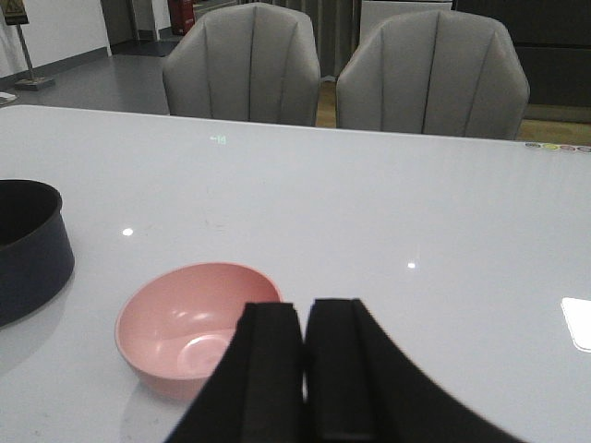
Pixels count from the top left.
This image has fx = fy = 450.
Where along the depth axis is the surface at (256,212), counting from the camera?
[A] 62.4 cm [B] 28.7 cm [C] 13.2 cm
A
How much distance separates the camera from the surface at (172,381)?
[A] 296.1 cm [B] 66.6 cm [C] 31.6 cm [D] 140.4 cm
C
Depth-wise, the surface at (186,306) or the surface at (118,219): which comes first?
[A] the surface at (118,219) [B] the surface at (186,306)
B
Is the surface at (225,248) located more distant from the camera compared to the surface at (234,341)?
[A] No [B] Yes
B
How far from the camera would you say the surface at (355,401) is?
[A] 8.3 cm [B] 3.8 cm [C] 39.2 cm [D] 18.0 cm
A
Now find how far the surface at (172,381) is from the surface at (225,248).
[A] 24.4 cm [B] 39.2 cm
A
Compute the norm of the vector from the surface at (234,341) to the surface at (256,212).
[A] 52.8 cm [B] 28.0 cm
A
